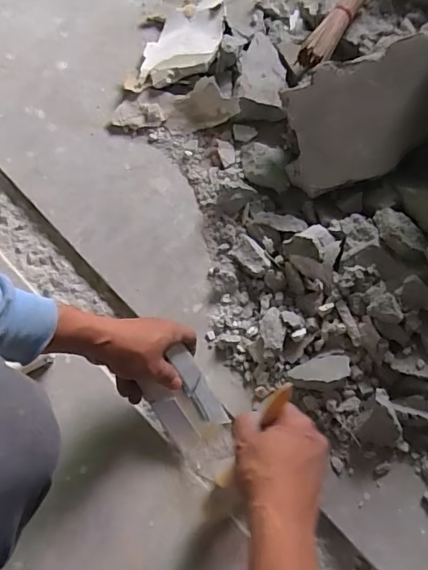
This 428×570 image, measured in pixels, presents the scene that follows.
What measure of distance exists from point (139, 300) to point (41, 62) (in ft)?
1.507

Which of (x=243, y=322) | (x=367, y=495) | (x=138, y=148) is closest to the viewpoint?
(x=367, y=495)

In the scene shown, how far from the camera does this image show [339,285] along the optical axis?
613 millimetres

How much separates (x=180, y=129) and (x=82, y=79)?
0.185 meters

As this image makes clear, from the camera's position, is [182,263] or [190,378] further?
[182,263]

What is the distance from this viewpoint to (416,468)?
579 mm

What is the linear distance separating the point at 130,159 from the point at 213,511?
0.514m

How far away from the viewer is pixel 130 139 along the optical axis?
0.785 m

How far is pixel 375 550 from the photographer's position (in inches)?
21.57

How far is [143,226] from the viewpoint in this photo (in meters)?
0.731

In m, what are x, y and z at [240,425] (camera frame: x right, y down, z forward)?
(0.025, 0.130, 0.456)

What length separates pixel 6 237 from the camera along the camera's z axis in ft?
2.463

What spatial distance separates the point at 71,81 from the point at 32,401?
62.2 cm

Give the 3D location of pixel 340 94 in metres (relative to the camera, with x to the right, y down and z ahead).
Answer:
(0.170, -0.256, 0.653)

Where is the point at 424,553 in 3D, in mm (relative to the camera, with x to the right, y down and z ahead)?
(239, 305, 545)

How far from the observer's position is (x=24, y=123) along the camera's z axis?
0.801 metres

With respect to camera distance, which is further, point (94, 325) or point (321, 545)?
point (321, 545)

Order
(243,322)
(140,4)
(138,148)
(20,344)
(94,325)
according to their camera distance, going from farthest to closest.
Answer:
(140,4) → (138,148) → (243,322) → (94,325) → (20,344)

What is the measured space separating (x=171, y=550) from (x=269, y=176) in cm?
49.7

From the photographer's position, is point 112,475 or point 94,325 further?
point 112,475

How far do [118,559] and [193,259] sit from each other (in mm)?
383

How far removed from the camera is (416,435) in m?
0.586

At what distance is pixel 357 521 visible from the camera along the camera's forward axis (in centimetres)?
56.4
